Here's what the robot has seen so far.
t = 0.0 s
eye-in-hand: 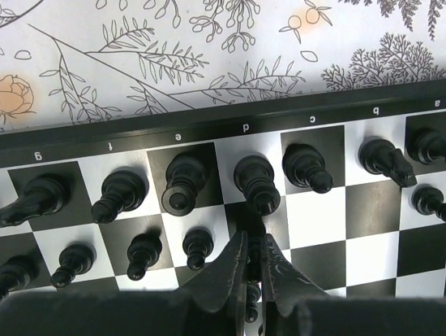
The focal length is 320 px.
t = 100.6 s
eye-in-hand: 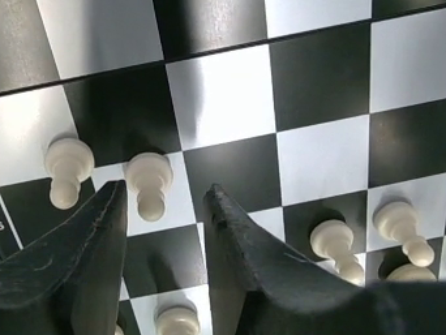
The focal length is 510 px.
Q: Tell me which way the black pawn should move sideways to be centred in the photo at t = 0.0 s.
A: Right
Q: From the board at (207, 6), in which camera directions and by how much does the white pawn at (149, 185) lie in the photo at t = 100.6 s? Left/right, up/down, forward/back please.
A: Left by 1.7 cm, then down by 5.3 cm, then forward by 1.5 cm
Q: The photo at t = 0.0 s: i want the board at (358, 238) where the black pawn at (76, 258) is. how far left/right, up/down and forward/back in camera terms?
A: Left by 14.4 cm, then down by 0.7 cm, then back by 2.3 cm
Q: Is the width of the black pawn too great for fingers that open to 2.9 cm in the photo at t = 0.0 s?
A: Nope
